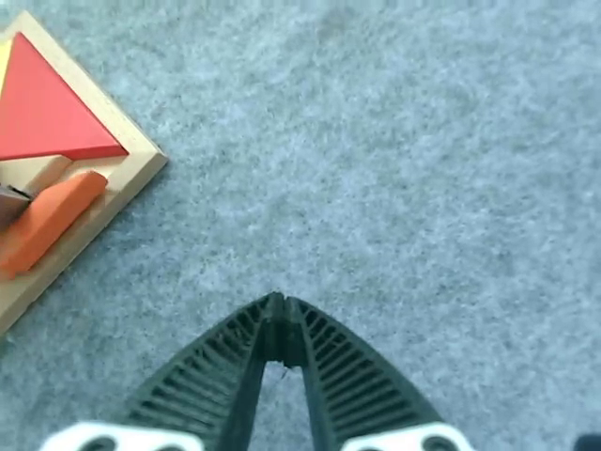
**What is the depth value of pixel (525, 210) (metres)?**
0.138 m, roughly.

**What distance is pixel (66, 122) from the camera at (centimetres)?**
The camera is 18.2 cm from pixel (66, 122).

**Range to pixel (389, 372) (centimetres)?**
Approximately 9.3 cm.

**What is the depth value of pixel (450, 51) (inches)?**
That's 6.2 in.

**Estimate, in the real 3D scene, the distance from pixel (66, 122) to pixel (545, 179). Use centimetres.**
Approximately 18.8 cm.

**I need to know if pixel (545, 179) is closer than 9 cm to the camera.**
no

